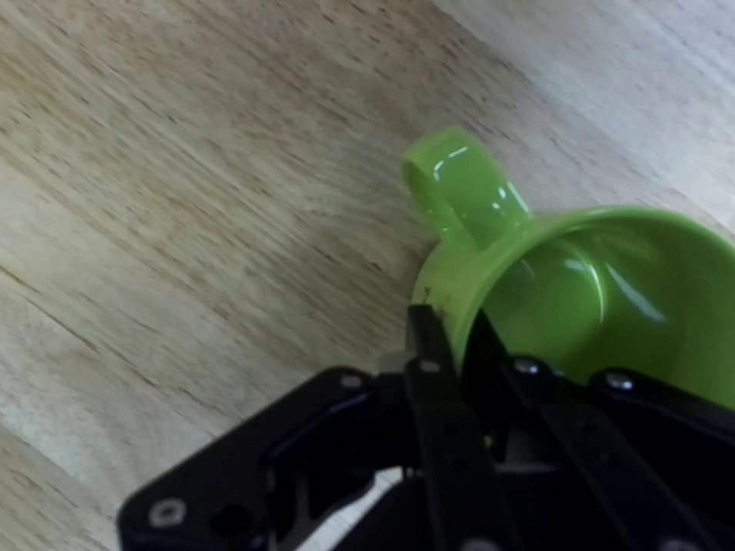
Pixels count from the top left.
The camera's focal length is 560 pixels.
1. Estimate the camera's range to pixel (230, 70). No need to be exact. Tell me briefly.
It's roughly 24 cm from the lens.
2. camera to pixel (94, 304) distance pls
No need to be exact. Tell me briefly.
I'd estimate 24 cm.
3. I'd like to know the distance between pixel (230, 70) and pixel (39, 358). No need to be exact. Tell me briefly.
15 cm
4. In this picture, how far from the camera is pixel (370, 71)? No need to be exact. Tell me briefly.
Estimated at 24 cm.
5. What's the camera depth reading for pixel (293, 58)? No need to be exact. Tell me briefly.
It's roughly 24 cm from the lens.
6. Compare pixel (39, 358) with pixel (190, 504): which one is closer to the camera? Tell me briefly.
Pixel (190, 504) sits closer.
